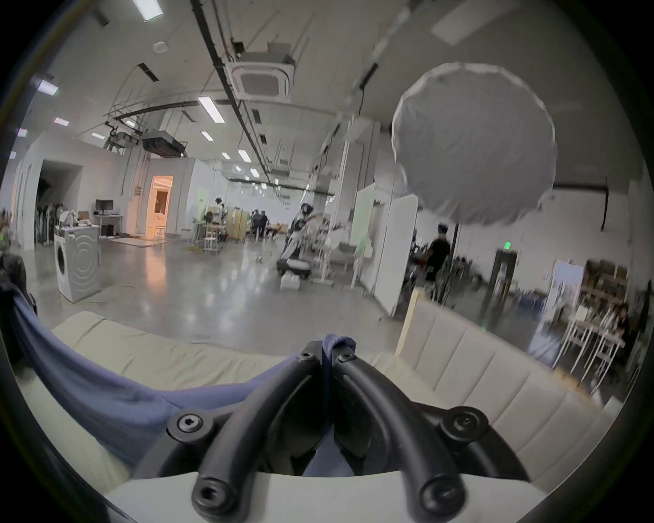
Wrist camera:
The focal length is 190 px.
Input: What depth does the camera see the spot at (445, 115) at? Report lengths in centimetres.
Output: About 54.1cm
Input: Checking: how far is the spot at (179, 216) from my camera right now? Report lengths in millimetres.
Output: About 5233mm
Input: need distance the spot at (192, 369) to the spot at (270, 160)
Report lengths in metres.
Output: About 7.957m
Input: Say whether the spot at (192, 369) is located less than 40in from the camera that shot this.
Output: Yes
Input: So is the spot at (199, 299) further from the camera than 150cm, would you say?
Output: Yes
